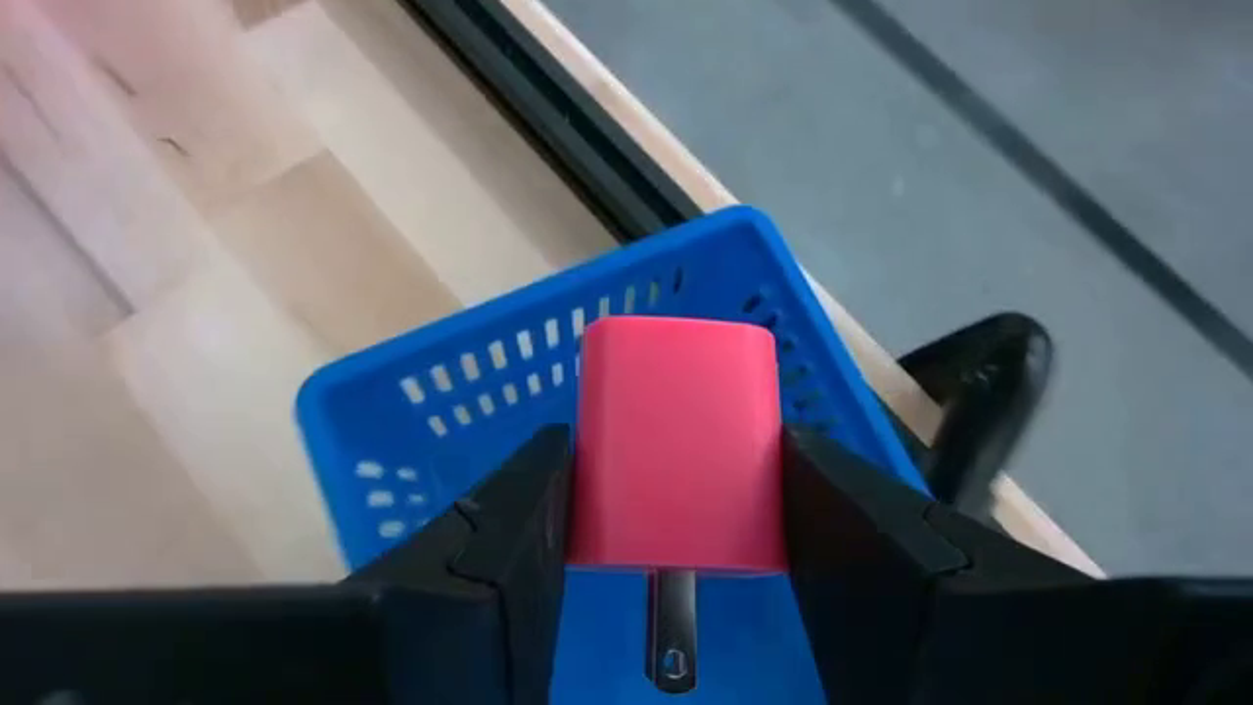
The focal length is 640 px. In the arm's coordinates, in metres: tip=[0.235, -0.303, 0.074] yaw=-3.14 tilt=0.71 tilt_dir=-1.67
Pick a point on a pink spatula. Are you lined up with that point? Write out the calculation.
Pink spatula: pixel (674, 441)
Where the gripper would land if it went straight down: (686, 462)
Offset right in the image ≈ -0.005 m
Offset up in the image ≈ 0.001 m
Image right, in the arm's axes = (cos(yaw), sin(yaw)) = (cos(-3.14), sin(-3.14)) = (-1.000, -0.002)
Image up, in the arm's axes = (-sin(yaw), cos(yaw)) = (0.002, -1.000)
Move = offset right * image right + offset up * image up = -0.005 * (-1.000, -0.002) + 0.001 * (0.002, -1.000) = (0.005, -0.001) m
New position = tip + move = (0.235, -0.303) + (0.005, -0.001) = (0.240, -0.304) m
Distance to move = sqrt(0.005^2 + (-0.001)^2) = 0.005 m
Lined up (within 0.02 m)? 0.005 < 0.02, so yes
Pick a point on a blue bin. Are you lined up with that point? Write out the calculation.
Blue bin: pixel (490, 392)
Where the gripper would land if it went straight down: (686, 462)
Offset right in the image ≈ -0.040 m
Offset up in the image ≈ 0.026 m
Image right, in the arm's axes = (cos(yaw), sin(yaw)) = (cos(-3.14), sin(-3.14)) = (-1.000, -0.002)
Image up, in the arm's axes = (-sin(yaw), cos(yaw)) = (0.002, -1.000)
Move = offset right * image right + offset up * image up = -0.040 * (-1.000, -0.002) + 0.026 * (0.002, -1.000) = (0.040, -0.026) m
New position = tip + move = (0.235, -0.303) + (0.040, -0.026) = (0.275, -0.329) m
Distance to move = sqrt(0.040^2 + (-0.026)^2) = 0.048 m
Lined up (within 0.02 m)? 0.048 >= 0.02, so no
